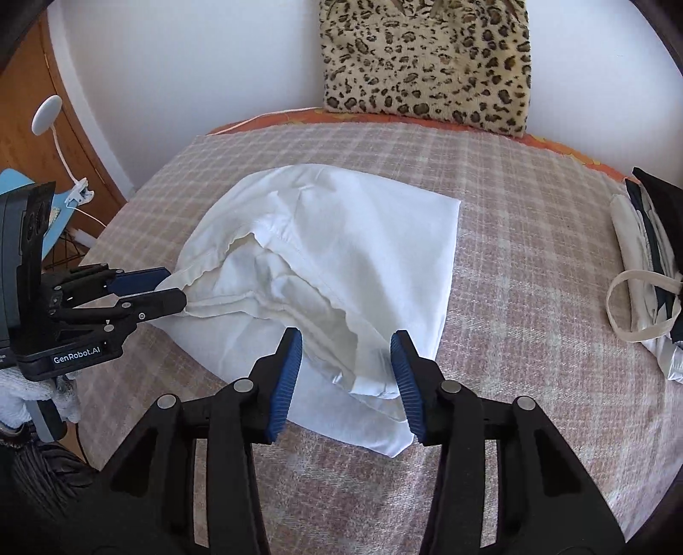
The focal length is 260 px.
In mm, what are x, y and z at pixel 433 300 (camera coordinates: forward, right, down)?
(167, 60, 20)

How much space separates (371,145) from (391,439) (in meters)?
0.334

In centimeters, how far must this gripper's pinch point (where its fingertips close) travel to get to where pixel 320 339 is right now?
3.1

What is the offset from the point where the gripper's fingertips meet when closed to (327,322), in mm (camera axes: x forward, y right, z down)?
(27, -11, -5)

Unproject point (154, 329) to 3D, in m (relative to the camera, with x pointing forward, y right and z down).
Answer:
(0.205, -0.185, 0.059)

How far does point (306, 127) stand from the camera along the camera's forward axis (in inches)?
15.93

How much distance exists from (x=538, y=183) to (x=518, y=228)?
9.7 centimetres

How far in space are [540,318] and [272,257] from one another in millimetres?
207

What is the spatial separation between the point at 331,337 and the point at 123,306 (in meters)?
0.137

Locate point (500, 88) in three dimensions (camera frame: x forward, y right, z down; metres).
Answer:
(0.272, 0.238, -0.275)

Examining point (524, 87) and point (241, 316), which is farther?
point (524, 87)

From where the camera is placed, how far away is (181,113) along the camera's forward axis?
0.671 metres

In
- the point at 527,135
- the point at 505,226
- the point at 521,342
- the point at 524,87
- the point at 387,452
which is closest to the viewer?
the point at 387,452

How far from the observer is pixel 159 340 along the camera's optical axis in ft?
0.647

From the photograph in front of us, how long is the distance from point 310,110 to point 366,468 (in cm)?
56.8

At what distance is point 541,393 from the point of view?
13.2cm

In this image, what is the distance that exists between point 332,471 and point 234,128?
64.0 centimetres

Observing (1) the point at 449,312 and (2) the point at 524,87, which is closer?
(1) the point at 449,312

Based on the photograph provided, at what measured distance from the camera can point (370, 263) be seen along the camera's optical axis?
180 millimetres

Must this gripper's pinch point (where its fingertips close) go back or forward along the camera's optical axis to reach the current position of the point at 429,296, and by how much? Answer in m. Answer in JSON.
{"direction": "forward", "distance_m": 0.040}

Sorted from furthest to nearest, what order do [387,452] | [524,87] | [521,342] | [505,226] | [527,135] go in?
1. [527,135]
2. [524,87]
3. [505,226]
4. [521,342]
5. [387,452]

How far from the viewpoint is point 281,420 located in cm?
7.3

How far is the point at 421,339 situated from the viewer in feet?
0.499

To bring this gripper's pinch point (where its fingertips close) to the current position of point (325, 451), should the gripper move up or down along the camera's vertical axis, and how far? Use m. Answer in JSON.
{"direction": "down", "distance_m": 0.081}

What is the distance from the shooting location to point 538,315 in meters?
0.164

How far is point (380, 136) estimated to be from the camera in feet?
1.118

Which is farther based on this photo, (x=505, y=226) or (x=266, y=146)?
(x=266, y=146)
